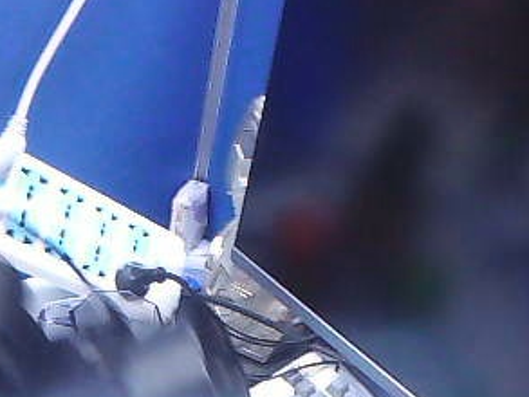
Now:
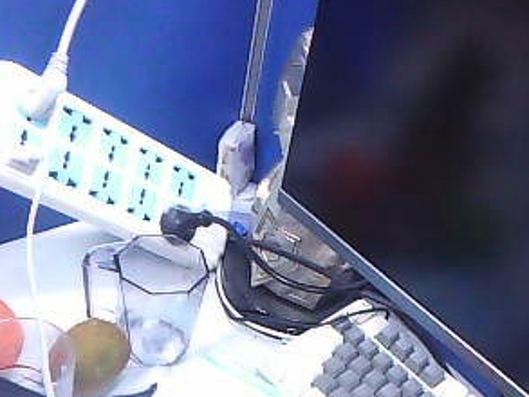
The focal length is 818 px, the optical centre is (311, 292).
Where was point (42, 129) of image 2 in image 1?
out of view
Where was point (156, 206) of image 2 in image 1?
[111, 262]
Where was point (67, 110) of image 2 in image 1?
[25, 171]
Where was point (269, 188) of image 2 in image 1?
[223, 245]
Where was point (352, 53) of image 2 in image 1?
[303, 121]
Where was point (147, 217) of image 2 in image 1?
[102, 273]
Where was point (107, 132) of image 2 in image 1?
[63, 192]
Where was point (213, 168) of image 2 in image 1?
[167, 226]
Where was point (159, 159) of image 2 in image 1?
[114, 217]
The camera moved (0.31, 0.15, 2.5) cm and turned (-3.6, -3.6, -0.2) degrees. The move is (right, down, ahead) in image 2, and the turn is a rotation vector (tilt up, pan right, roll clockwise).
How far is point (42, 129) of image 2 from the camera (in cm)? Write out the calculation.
Match in image 1: out of view, so can't triangulate
Depth by eye ≈ 70.5 cm
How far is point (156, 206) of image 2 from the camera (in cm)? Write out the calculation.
Match in image 1: (111, 262)
Lens distortion: small
With the camera's turn undone = (111, 262) rotated by (3.6, 3.6, 0.2) degrees = (164, 210)
Parallax in x = 164 − 156 = 8 px, too small to triangulate
Depth by eye ≈ 79.6 cm
